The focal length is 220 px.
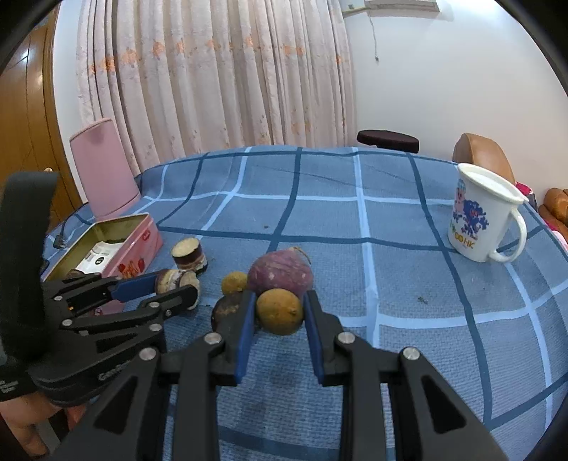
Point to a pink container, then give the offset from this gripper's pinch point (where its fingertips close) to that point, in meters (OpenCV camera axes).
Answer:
(104, 170), offset (-0.374, -0.192, 0.210)

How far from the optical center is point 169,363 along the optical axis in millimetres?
65

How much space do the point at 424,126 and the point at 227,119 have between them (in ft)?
6.442

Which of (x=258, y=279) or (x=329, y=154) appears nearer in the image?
(x=258, y=279)

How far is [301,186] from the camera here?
1.129ft

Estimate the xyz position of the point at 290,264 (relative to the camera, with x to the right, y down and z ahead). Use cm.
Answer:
(1.0, 1.5, 15.3)

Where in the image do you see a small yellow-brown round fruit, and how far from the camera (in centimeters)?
(280,311), 10.7 centimeters

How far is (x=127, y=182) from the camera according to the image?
40.5 cm

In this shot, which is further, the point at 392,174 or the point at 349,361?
the point at 392,174

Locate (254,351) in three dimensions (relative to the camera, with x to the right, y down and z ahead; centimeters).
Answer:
(-1.7, 8.0, 14.6)

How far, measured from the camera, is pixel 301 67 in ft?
4.394

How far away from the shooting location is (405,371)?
0.180 ft

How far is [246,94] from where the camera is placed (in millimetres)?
1157

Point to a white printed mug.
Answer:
[479,220]

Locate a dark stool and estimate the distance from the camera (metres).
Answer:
(387,140), 1.556 metres

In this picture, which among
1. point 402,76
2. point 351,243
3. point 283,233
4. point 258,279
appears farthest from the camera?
point 402,76

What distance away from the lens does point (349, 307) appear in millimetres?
165

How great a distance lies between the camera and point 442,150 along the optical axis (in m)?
1.631

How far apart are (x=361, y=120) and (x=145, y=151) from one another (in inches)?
86.88

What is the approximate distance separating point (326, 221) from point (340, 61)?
2.306 metres

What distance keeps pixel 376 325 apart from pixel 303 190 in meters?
0.243
